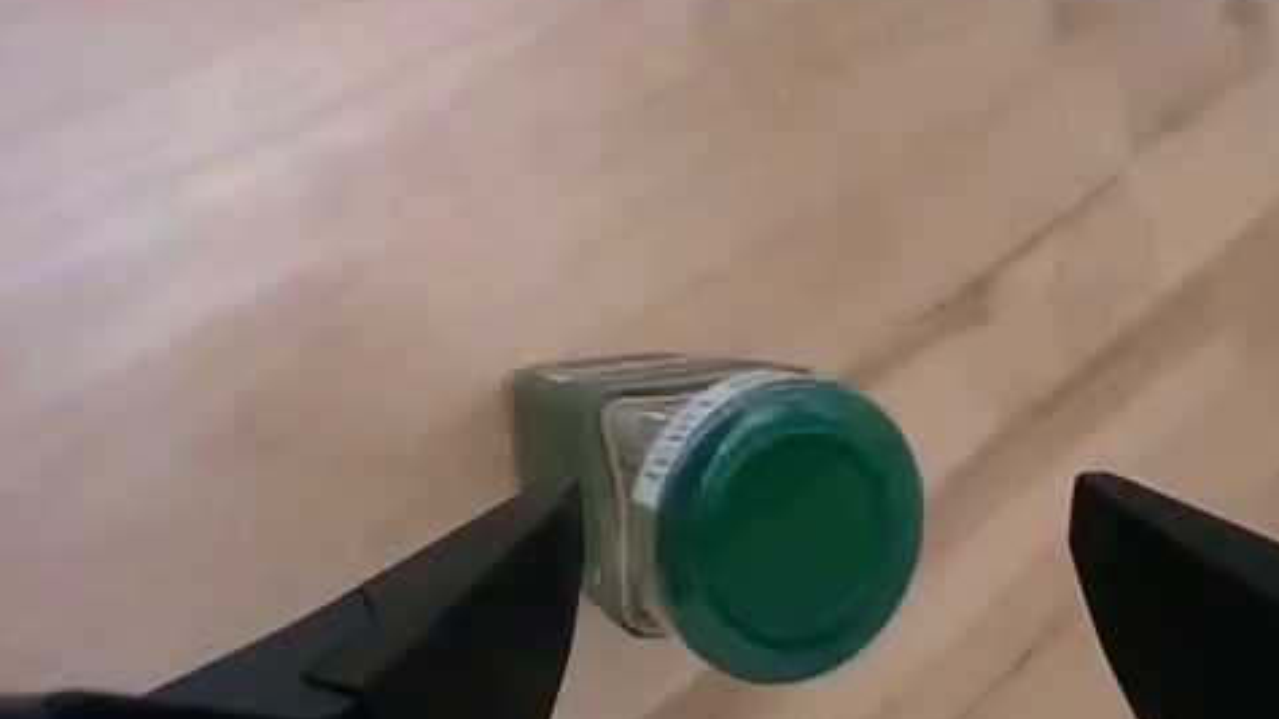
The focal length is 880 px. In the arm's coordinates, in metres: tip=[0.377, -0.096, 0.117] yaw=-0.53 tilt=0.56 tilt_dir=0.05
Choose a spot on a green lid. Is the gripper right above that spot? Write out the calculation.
Green lid: at (784, 521)
Going straight down, the gripper lands at: (769, 501)
Error right in the picture ~ 0.002 m
Error up in the picture ~ -0.003 m
Picture right, in the arm's axes = (cos(yaw), sin(yaw)) = (cos(-0.53), sin(-0.53)) = (0.863, -0.506)
Picture up, in the arm's axes = (-sin(yaw), cos(yaw)) = (0.506, 0.863)
Move = error right * picture right + error up * picture up = 0.002 * (0.863, -0.506) + (-0.003) * (0.506, 0.863) = (0.000, -0.004) m
Target = tip + move = (0.377, -0.096) + (0.000, -0.004) = (0.377, -0.100) m
Distance to move = sqrt(0.000**2 + (-0.004)**2) = 0.004 m
Lined up (within 0.02 m)? 0.004 < 0.02, so yes
